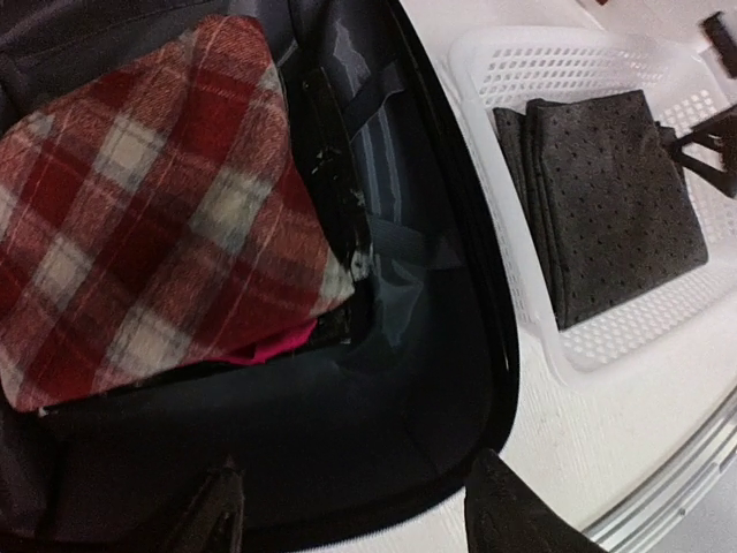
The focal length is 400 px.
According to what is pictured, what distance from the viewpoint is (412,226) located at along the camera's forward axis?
9.78 inches

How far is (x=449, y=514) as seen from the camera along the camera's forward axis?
0.293 metres

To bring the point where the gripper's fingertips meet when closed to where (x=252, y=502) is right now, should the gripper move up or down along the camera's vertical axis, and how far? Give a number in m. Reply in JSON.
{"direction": "down", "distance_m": 0.082}

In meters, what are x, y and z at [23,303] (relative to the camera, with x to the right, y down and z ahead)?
(-0.230, 0.023, 0.201)

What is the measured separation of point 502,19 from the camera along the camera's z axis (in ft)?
1.205

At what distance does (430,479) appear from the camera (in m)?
0.191

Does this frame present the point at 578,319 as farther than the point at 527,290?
Yes

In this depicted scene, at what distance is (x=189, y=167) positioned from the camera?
0.215 metres

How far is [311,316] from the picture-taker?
0.213 metres

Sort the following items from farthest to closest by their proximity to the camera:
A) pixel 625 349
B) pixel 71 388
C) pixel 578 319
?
pixel 578 319 → pixel 625 349 → pixel 71 388

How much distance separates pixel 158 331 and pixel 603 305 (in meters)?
0.332

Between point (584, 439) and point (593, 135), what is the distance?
29.0 cm

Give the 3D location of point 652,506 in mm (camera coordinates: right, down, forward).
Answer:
(331, 266, 301)

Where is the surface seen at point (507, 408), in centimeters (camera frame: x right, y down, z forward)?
(8.1, 7.5, 19.6)

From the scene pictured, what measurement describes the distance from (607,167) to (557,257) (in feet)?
0.397

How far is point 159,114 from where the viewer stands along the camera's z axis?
0.215m

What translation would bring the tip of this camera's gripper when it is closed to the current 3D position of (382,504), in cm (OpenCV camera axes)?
(1.4, 6.9, 8.8)

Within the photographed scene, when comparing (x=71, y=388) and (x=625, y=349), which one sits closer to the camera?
(x=71, y=388)

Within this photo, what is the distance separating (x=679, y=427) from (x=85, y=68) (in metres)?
0.727

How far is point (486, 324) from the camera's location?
0.210m

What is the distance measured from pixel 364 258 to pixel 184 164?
0.125m

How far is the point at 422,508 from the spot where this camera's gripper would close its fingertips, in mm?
116

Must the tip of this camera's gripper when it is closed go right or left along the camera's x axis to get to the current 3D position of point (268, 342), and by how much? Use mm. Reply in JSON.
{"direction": "left", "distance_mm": 49}

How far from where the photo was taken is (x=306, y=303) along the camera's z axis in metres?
0.207

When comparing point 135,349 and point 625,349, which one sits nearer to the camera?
point 135,349

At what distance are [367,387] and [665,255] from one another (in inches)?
12.17

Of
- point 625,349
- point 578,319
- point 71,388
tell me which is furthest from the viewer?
point 578,319
